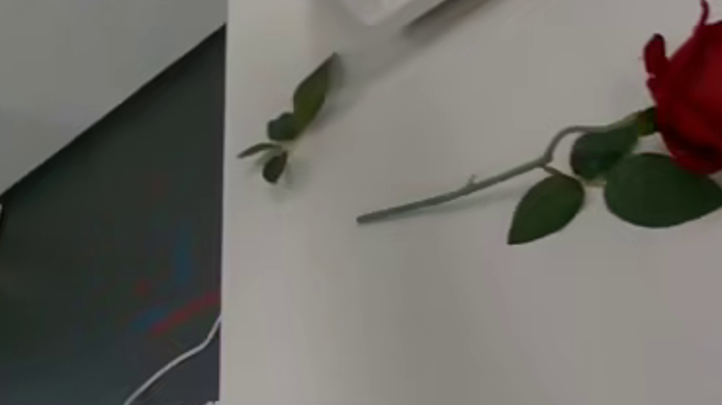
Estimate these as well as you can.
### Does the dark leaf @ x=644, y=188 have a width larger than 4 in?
No.

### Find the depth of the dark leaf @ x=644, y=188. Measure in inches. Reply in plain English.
Close to 18.1 in.

